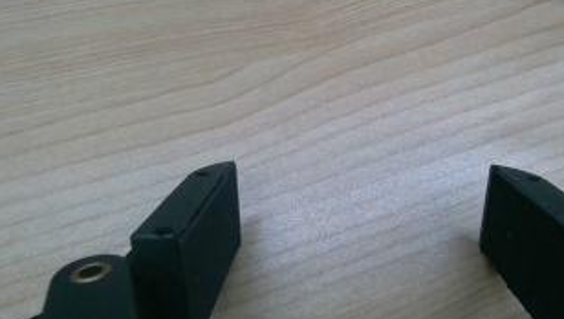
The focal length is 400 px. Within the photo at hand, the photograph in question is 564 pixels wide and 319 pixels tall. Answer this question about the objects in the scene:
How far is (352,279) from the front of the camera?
0.102 metres

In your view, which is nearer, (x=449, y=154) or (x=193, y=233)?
(x=193, y=233)

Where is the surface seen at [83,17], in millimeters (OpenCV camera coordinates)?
(-75, -54, 161)

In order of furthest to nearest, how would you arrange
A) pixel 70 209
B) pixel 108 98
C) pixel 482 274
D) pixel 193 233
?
pixel 108 98 > pixel 70 209 > pixel 482 274 > pixel 193 233

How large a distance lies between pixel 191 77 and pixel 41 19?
69 millimetres

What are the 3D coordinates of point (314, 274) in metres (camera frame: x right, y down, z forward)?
(0.009, 0.030, 0.104)

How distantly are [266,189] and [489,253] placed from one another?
64mm

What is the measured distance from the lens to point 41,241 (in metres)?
0.116

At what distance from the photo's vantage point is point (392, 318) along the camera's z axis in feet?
0.317

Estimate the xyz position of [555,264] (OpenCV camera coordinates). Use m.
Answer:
(0.045, 0.017, 0.060)

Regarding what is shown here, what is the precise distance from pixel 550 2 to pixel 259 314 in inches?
6.24

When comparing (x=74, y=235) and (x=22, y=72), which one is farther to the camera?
(x=22, y=72)

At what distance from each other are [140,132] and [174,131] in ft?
0.036

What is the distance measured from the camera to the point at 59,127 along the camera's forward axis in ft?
0.444

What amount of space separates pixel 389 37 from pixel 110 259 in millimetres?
119

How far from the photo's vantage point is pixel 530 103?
125mm

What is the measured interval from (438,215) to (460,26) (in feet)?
0.258

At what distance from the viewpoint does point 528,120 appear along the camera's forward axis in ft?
0.398

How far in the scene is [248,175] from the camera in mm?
121

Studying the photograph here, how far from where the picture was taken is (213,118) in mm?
132

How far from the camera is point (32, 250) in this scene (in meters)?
0.115

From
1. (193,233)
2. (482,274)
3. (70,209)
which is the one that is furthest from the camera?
(70,209)

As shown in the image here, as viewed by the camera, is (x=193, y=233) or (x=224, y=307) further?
(x=224, y=307)
